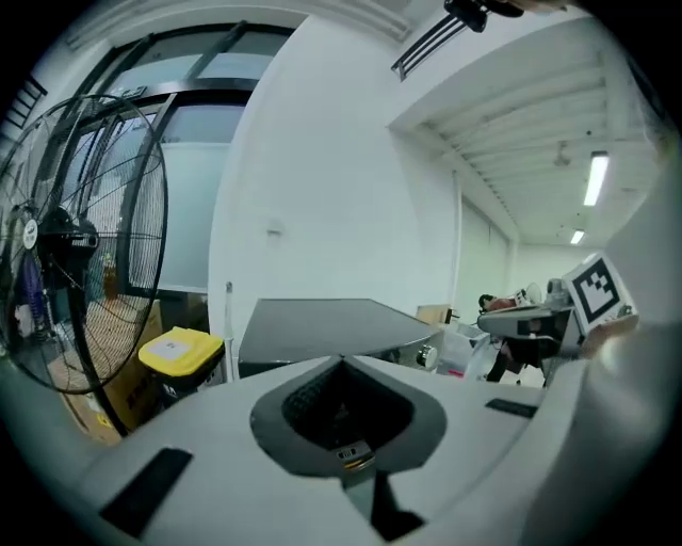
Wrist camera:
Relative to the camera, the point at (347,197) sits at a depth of 1.09 m.
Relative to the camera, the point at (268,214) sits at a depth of 0.90 m.
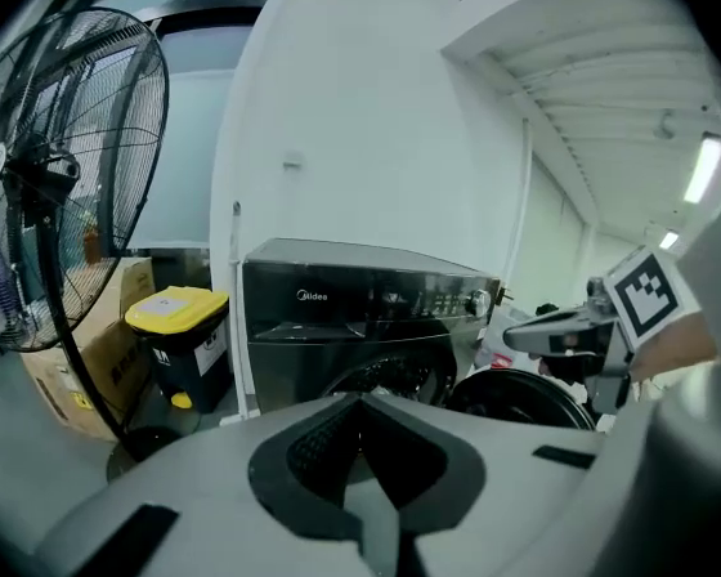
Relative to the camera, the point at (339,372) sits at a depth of 0.35 m.
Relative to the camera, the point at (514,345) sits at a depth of 0.18 m.
